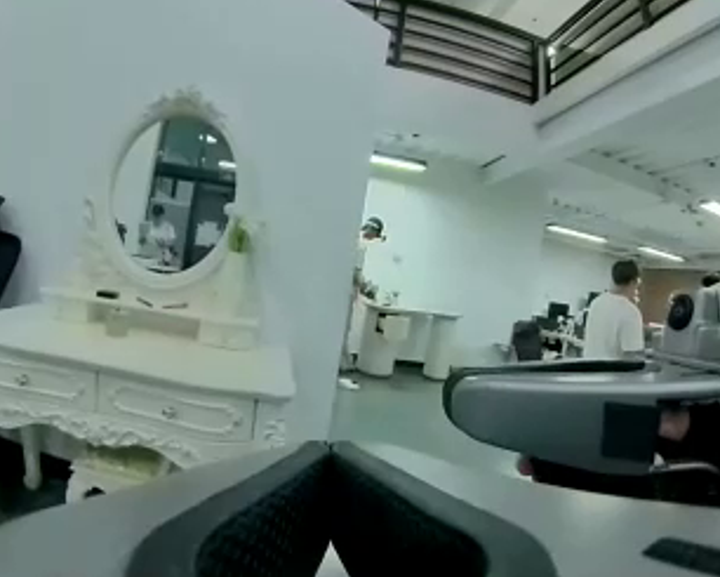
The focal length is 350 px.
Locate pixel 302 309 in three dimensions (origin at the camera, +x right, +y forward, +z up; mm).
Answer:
(-199, 1221, -75)

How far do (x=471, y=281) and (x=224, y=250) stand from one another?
11.014 feet

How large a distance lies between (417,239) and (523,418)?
12.647 feet

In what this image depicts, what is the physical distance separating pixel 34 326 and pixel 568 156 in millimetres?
3648

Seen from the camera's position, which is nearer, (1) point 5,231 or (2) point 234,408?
(2) point 234,408

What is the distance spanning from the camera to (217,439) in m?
0.78

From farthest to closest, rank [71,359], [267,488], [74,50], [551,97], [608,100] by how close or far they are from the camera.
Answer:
[551,97] > [608,100] > [74,50] > [71,359] > [267,488]

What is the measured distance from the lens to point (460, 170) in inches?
154.83

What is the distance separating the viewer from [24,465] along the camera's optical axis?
1007 mm

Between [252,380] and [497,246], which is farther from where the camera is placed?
[497,246]

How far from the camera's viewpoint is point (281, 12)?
111.7cm

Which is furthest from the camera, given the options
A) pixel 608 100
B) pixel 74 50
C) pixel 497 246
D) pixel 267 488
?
pixel 497 246

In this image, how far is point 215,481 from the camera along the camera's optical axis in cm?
7.9

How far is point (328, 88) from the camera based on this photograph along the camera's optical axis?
1.18 m

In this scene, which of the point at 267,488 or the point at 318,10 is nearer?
the point at 267,488

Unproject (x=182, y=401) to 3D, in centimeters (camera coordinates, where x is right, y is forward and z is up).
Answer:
(-41.1, 75.5, -27.1)

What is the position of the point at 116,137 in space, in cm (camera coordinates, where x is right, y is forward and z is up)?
(-82.0, 98.2, 51.3)

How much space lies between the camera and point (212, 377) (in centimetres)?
80.2

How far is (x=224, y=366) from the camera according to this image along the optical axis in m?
0.90

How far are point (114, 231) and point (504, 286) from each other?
3975 mm

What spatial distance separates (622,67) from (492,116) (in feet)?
3.86

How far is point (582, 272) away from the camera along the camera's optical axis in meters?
4.36

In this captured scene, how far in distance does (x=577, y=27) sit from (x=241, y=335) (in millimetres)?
3764
